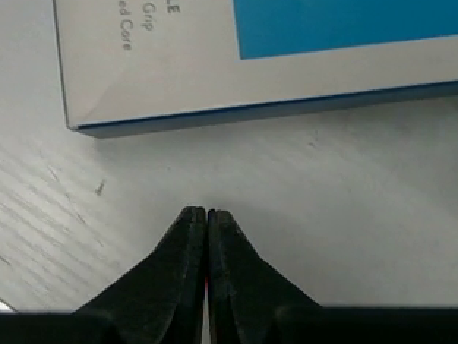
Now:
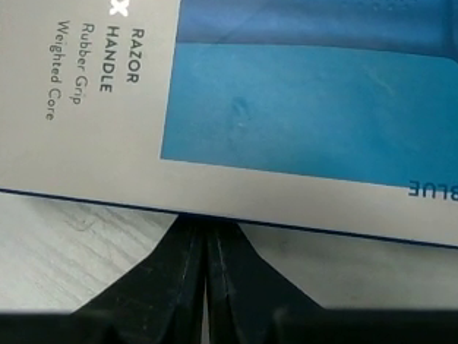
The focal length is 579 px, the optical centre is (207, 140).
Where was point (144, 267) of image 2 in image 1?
on the gripper
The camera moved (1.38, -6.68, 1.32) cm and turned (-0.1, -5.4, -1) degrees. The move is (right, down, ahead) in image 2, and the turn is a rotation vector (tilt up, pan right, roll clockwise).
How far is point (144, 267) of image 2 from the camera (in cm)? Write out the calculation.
In image 1: it moves with the camera, so can't triangulate
Depth by eye ≈ 10.1 cm
